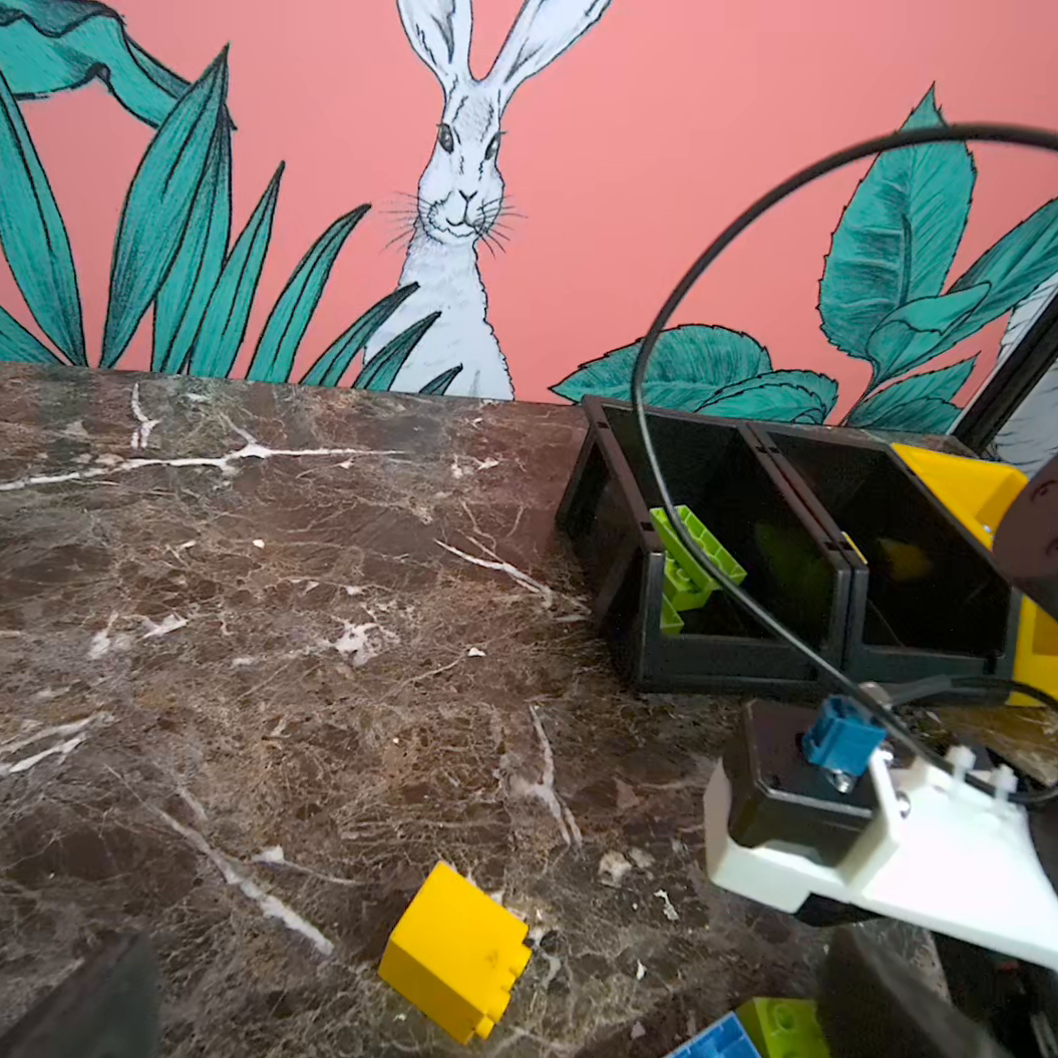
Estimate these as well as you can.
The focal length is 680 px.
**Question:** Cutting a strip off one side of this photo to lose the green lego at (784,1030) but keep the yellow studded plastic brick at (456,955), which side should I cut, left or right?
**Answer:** right

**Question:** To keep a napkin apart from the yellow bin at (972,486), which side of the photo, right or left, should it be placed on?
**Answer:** left

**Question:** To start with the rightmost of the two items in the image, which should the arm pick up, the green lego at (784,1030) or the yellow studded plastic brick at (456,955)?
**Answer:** the green lego

